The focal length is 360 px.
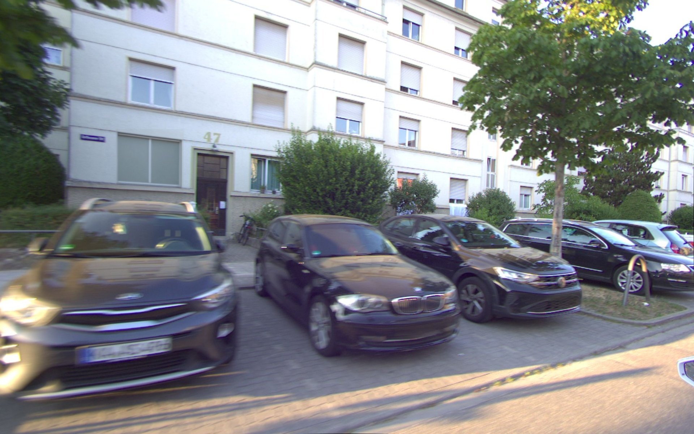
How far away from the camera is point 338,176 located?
43.0 ft

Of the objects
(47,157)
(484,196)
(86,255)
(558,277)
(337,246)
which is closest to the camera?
(86,255)

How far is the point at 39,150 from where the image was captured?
48.6 feet

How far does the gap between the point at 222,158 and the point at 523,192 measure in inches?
850

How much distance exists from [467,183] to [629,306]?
17.9 meters

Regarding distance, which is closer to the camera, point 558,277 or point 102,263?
point 102,263

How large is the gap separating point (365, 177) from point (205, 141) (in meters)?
7.15

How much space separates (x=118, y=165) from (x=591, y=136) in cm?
1513

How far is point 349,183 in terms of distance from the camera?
521 inches

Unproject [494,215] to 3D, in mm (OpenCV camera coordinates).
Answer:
(7415, -187, 18224)

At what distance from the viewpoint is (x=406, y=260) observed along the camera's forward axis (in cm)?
433

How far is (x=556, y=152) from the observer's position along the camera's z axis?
7213mm

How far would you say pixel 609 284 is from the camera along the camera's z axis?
26.9 ft

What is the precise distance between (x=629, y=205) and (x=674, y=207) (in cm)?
1770

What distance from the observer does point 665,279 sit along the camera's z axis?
23.7 ft

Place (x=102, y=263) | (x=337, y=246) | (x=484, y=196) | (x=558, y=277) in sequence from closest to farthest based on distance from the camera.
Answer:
(x=102, y=263), (x=558, y=277), (x=337, y=246), (x=484, y=196)

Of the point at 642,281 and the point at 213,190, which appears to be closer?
the point at 642,281

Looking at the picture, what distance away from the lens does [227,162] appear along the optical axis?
15609mm

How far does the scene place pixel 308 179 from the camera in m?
13.1

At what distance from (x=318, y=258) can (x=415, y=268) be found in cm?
119

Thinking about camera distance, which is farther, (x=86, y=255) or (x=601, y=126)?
(x=601, y=126)

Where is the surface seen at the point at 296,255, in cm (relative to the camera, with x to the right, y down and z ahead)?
(-69, 45, 464)

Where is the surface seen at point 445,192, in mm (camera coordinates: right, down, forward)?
(5997, -1613, 22184)
